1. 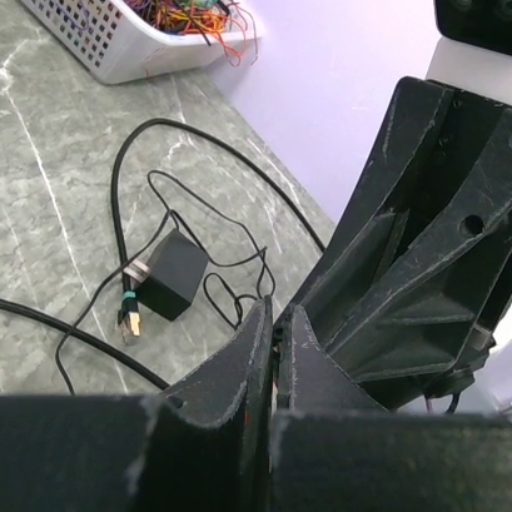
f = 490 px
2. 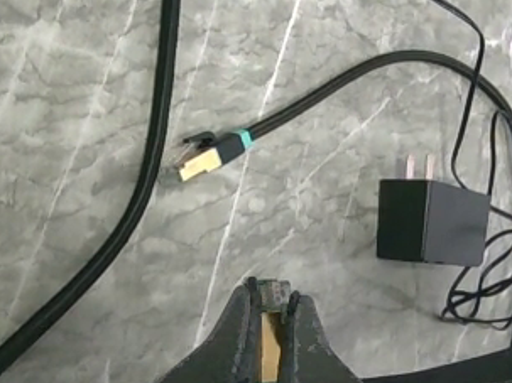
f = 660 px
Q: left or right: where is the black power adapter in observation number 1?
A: Left.
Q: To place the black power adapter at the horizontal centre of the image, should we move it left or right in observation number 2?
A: Left.
